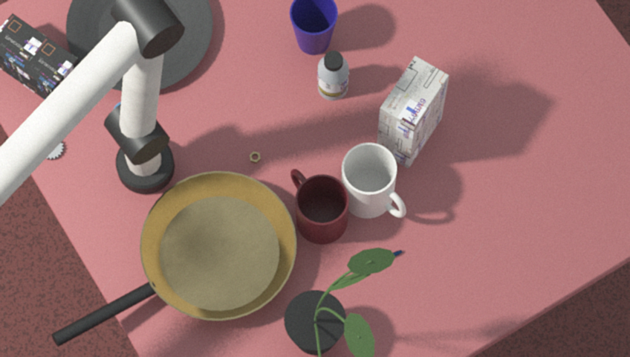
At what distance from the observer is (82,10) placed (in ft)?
9.490

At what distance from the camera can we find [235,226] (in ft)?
9.118

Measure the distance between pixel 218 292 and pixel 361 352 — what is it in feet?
1.202

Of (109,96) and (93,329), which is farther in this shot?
(93,329)

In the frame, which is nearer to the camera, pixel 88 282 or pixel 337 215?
pixel 337 215

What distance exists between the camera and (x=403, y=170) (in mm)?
2815

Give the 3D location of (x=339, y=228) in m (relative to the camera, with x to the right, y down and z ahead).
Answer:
(0.038, 0.077, 2.733)

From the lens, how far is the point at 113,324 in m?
3.557

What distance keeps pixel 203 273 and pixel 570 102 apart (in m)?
0.648

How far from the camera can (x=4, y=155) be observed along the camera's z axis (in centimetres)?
232.4

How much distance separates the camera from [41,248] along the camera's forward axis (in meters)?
3.611

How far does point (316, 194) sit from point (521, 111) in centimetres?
35.9

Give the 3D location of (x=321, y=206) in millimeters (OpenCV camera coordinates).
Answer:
(10, 44, 2790)

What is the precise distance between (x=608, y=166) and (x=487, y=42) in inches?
11.09

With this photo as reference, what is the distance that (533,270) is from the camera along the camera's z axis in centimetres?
275.9

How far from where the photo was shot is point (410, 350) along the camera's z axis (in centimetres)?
271.6

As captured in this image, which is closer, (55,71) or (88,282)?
(55,71)
